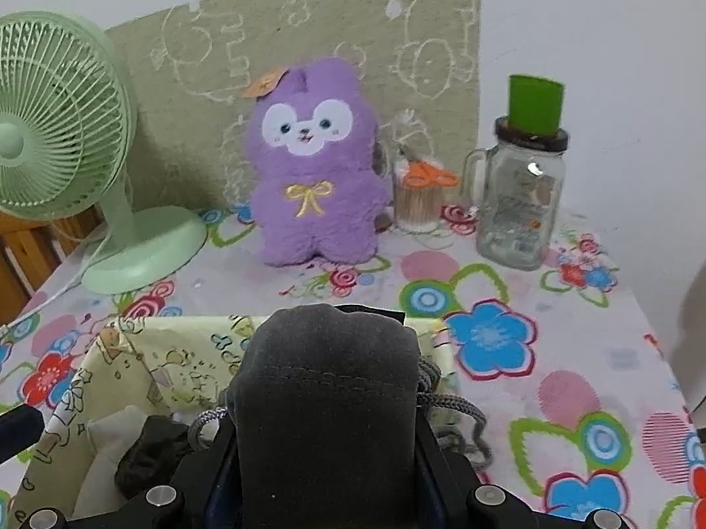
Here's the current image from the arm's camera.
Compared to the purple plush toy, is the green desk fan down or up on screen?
up
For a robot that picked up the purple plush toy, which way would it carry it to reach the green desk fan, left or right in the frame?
left
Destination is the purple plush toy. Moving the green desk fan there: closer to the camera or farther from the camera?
farther
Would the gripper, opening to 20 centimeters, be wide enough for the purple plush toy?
yes
